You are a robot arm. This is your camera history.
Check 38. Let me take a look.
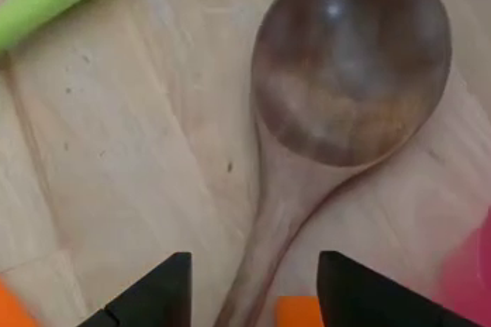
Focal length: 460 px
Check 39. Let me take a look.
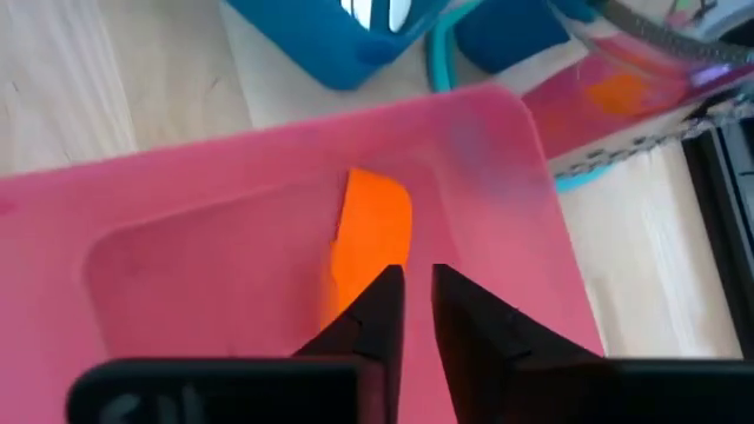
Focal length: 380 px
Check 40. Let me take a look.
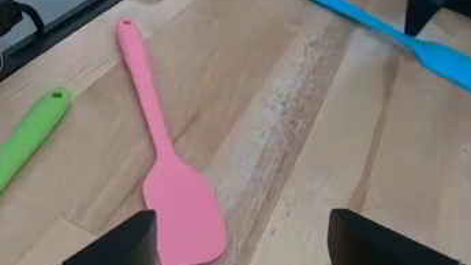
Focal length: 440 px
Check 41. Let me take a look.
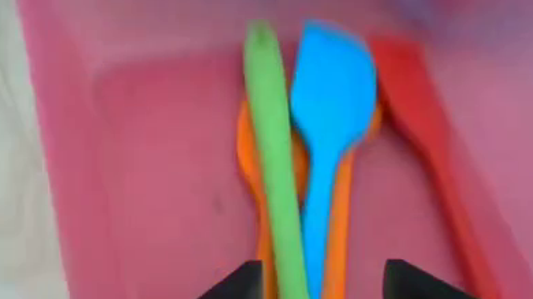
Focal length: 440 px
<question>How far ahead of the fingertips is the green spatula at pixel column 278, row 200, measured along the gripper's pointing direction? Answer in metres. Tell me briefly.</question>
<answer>0.062m or so.</answer>
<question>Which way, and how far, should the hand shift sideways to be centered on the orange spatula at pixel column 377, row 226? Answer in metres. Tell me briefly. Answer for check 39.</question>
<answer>Just about 0.011m left.</answer>
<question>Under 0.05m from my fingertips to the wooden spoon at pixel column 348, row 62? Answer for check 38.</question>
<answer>Nope.</answer>
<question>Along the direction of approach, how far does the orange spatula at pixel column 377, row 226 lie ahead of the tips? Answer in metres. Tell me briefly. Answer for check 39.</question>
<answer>Around 0.078m forward.</answer>
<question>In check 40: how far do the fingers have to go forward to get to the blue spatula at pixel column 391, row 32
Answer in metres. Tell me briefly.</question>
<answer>Close to 0.345m.</answer>
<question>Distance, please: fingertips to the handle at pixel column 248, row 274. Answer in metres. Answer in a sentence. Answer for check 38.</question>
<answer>I'd put it at 0.027m.</answer>
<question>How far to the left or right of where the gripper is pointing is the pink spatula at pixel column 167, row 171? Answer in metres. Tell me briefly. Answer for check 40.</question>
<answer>Maybe 0.029m left.</answer>
